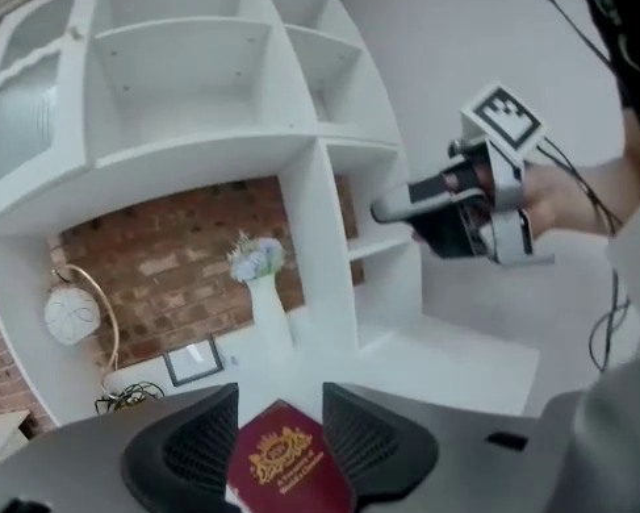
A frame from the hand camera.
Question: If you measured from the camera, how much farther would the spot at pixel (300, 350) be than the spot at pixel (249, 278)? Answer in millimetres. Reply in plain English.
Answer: Taking the spot at pixel (249, 278) as the reference, the spot at pixel (300, 350) is farther away by 109 millimetres.

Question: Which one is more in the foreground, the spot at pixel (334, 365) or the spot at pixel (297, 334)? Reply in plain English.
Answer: Between the spot at pixel (334, 365) and the spot at pixel (297, 334), the one more in the foreground is the spot at pixel (334, 365).

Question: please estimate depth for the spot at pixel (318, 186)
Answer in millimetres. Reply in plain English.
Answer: Looking through the camera, the spot at pixel (318, 186) is about 436 millimetres away.

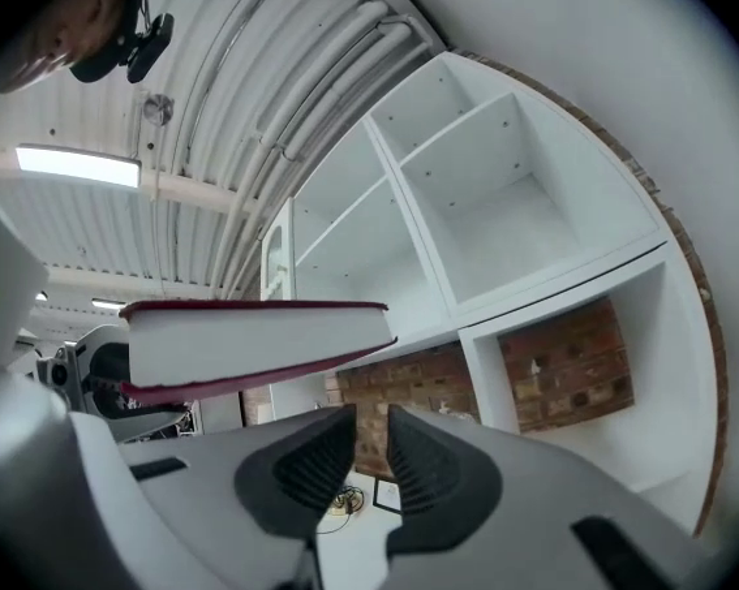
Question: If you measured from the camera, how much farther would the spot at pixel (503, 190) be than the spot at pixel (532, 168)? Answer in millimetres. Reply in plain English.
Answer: Taking the spot at pixel (532, 168) as the reference, the spot at pixel (503, 190) is farther away by 78 millimetres.

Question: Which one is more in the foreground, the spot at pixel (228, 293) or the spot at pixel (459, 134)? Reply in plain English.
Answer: Between the spot at pixel (228, 293) and the spot at pixel (459, 134), the one more in the foreground is the spot at pixel (459, 134).

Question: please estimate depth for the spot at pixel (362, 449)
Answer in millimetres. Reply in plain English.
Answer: Looking through the camera, the spot at pixel (362, 449) is about 698 millimetres away.

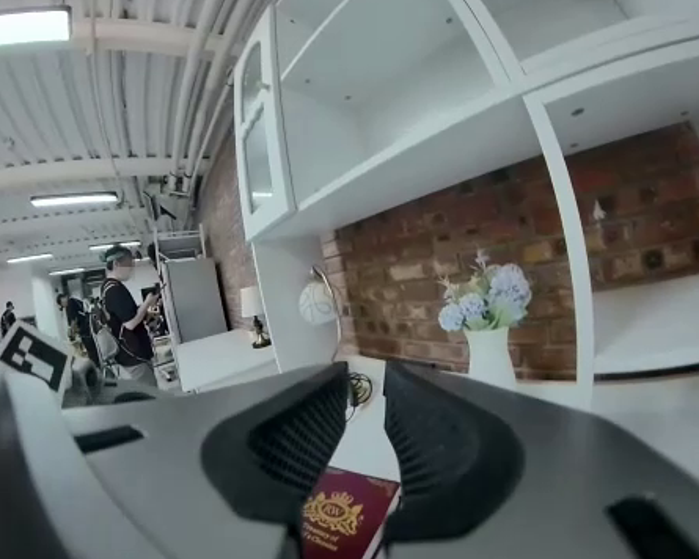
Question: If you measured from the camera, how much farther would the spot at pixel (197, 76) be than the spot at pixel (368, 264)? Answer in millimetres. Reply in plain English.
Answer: Taking the spot at pixel (368, 264) as the reference, the spot at pixel (197, 76) is farther away by 343 millimetres.

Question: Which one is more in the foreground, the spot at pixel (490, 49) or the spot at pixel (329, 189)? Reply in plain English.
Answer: Between the spot at pixel (490, 49) and the spot at pixel (329, 189), the one more in the foreground is the spot at pixel (490, 49).

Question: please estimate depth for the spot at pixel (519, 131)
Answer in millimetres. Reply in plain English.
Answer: Looking through the camera, the spot at pixel (519, 131) is about 217 millimetres away.

